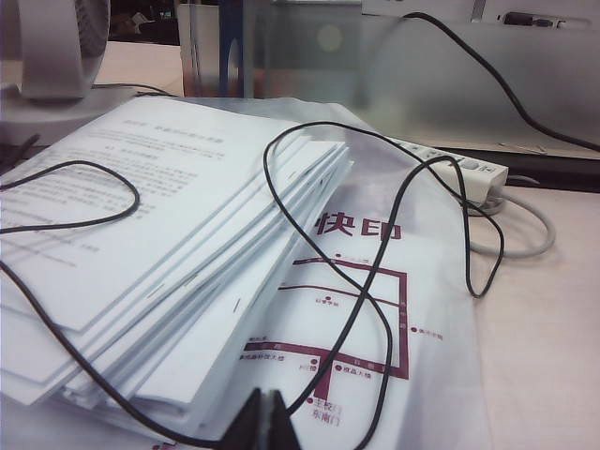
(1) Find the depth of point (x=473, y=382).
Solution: Its depth is about 10.5 inches.
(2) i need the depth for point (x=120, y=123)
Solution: Close to 16.1 inches.
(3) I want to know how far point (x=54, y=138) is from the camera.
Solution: I'd estimate 20.0 inches.
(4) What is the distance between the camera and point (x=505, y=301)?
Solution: It's 13.5 inches away.
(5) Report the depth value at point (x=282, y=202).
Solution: Approximately 12.1 inches.
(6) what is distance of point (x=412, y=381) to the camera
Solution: Estimated at 9.6 inches.
